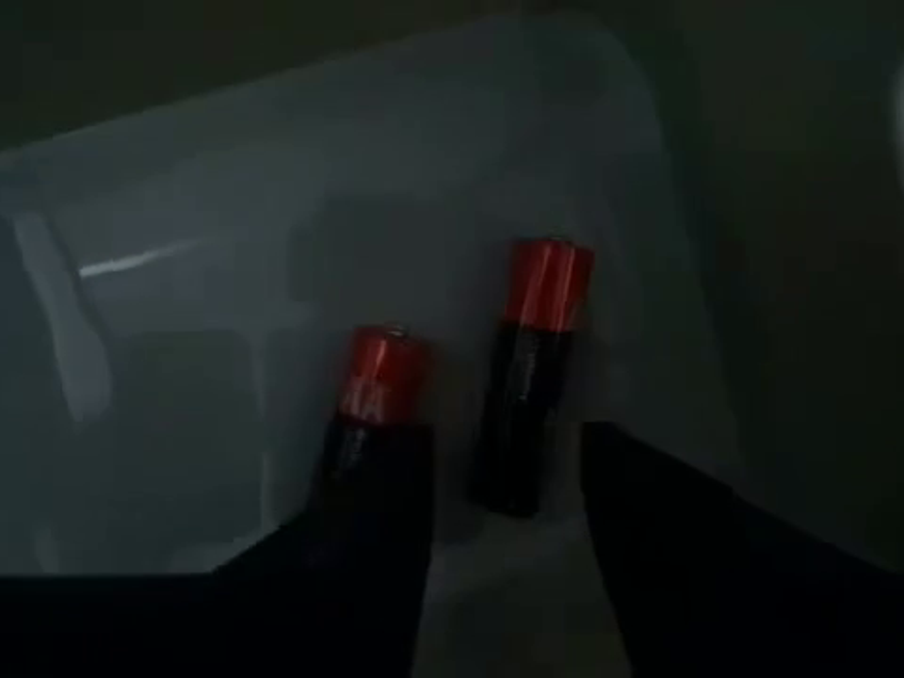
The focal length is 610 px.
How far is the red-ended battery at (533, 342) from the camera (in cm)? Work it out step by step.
Physical span ≈ 4.9 cm
Edge pixels: (496, 510), (556, 240)
Span in pixels = √((556 − 496)² + (510 − 240)²) = 277 px
Depth = focal length × physical span ÷ span in pixels = 610 × 4.9 ÷ 277 = 10.8 cm
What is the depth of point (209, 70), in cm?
10.8
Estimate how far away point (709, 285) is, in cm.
11.4
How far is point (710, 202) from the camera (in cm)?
10.7
